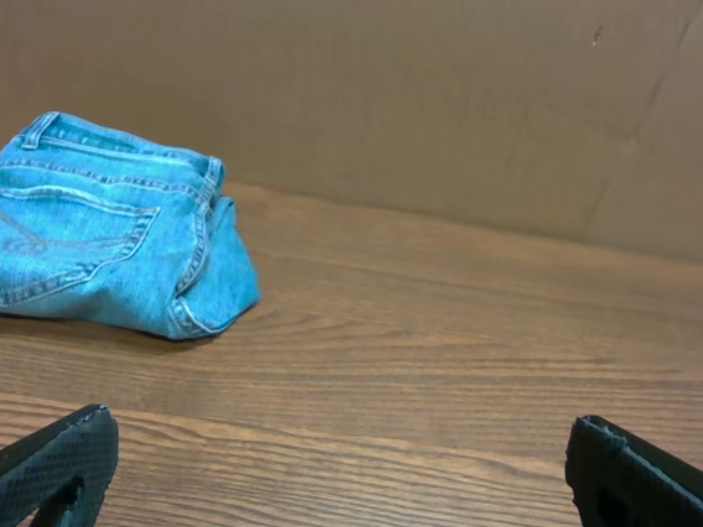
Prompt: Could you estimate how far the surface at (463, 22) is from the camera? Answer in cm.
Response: around 51.6 centimeters

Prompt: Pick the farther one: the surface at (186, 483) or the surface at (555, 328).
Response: the surface at (555, 328)

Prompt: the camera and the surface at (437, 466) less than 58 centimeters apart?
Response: yes

